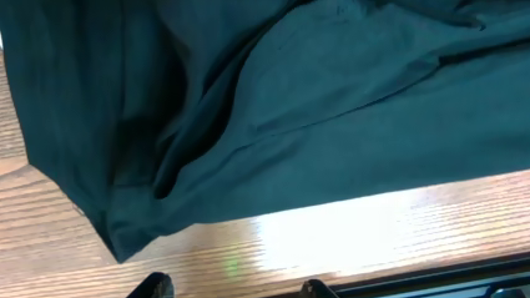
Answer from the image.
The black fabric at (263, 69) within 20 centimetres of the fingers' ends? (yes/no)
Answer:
Yes.
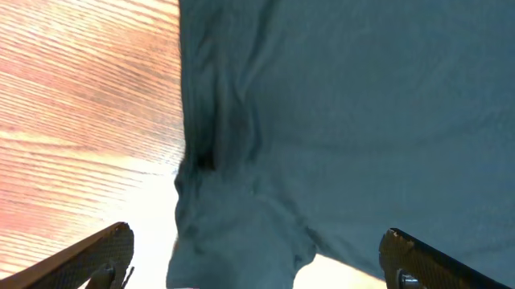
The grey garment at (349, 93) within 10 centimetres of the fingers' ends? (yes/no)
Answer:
No.
